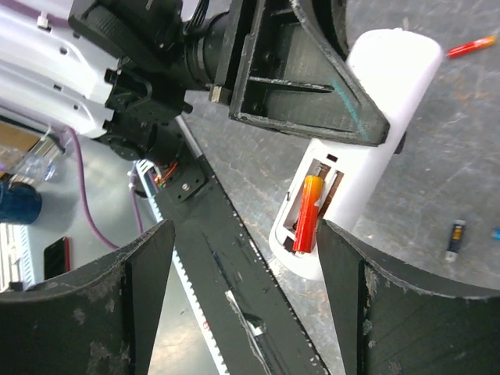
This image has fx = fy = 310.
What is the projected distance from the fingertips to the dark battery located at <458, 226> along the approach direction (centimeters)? The dark battery located at <458, 226> is 7.8 centimeters ahead.
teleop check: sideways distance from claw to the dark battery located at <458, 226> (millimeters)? Roughly 212 millimeters right.
